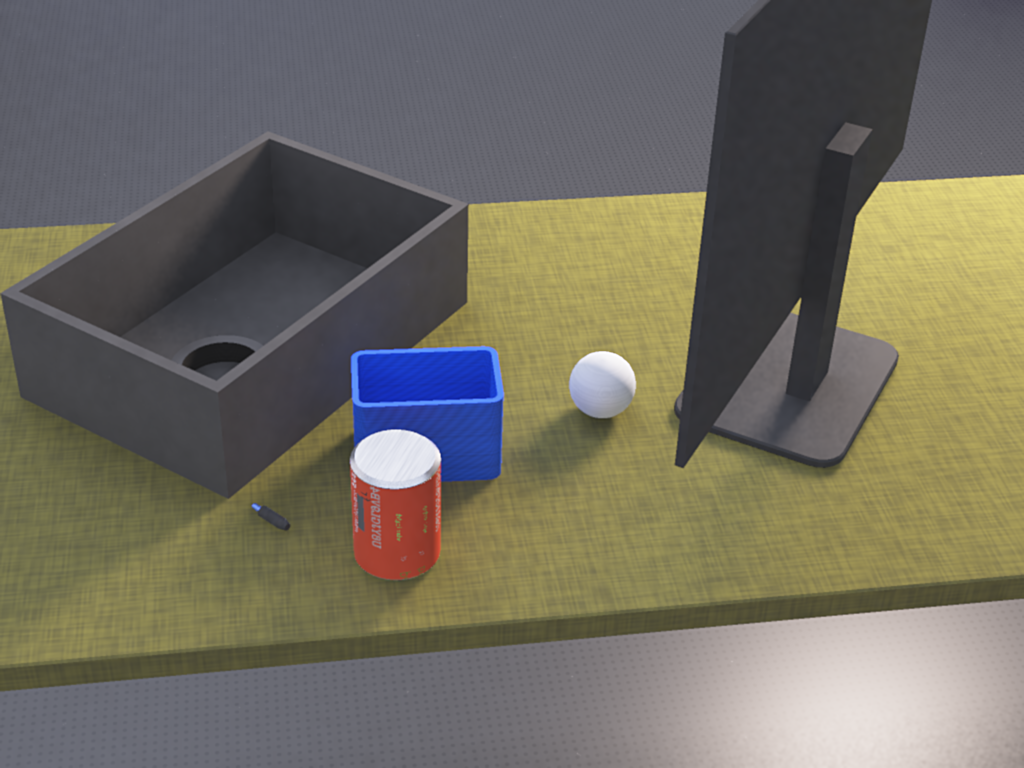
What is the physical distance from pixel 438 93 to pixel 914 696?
1799 millimetres

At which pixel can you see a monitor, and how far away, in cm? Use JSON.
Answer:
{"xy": [795, 224], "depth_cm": 140.4}

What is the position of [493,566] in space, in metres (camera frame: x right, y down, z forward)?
(-0.016, 0.156, 1.386)

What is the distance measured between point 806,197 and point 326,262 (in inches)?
22.47

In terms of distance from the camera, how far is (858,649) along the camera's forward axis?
2.174 metres

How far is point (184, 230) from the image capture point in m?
1.659

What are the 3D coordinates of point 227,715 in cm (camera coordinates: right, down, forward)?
(-36.0, 42.0, 205.1)

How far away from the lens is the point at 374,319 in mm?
1552

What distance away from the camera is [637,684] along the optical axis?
211.3 cm

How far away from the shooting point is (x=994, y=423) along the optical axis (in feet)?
5.133

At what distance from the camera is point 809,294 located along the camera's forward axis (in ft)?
4.927

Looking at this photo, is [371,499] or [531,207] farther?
[531,207]

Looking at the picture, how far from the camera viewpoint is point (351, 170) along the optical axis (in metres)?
1.683

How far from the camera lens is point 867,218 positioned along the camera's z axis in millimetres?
1864

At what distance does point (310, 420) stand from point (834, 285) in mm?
504

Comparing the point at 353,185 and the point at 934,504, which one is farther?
the point at 353,185

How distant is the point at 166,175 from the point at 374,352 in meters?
1.770

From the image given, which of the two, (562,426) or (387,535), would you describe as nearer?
(387,535)

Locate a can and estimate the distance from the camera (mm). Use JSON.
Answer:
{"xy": [396, 504], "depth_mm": 1312}
